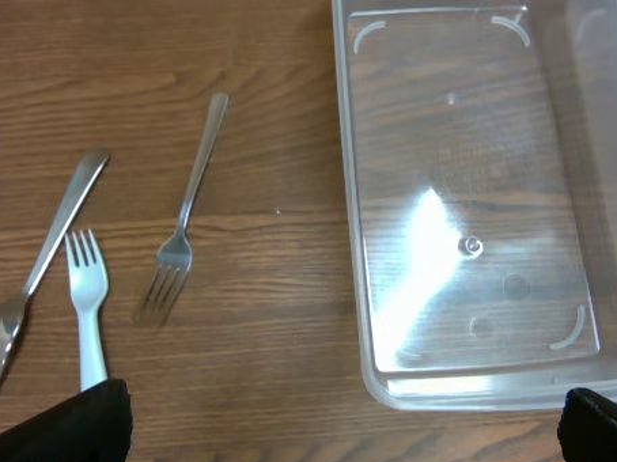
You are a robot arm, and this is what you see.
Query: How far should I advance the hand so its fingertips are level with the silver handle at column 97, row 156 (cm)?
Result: 25.1 cm
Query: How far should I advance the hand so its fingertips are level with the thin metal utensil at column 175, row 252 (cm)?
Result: 20.7 cm
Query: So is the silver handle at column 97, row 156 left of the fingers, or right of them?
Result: Left
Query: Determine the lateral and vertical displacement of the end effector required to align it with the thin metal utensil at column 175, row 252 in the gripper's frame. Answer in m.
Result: Left: 0.121 m, down: 0.069 m
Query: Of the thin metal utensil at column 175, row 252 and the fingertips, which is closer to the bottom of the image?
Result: The fingertips
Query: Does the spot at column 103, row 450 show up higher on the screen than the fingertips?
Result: No
